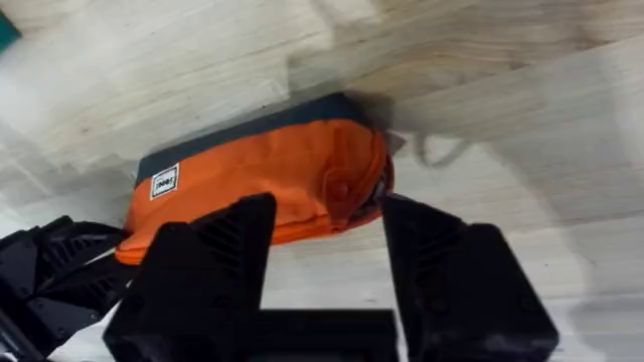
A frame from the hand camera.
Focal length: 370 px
farther from camera (point (x=342, y=102) vs point (x=537, y=239))	Point (x=537, y=239)
further back: point (x=160, y=56) or point (x=489, y=92)	Point (x=160, y=56)
point (x=366, y=78) depth (from camera)	0.249 m
d(point (x=366, y=78), point (x=606, y=145))	0.162 m
point (x=160, y=56) / point (x=612, y=323) distance	0.449 m
distant one of point (x=612, y=323), point (x=606, y=145)	Point (x=612, y=323)
straight-line distance point (x=489, y=92) to point (x=342, y=102)	0.095 m
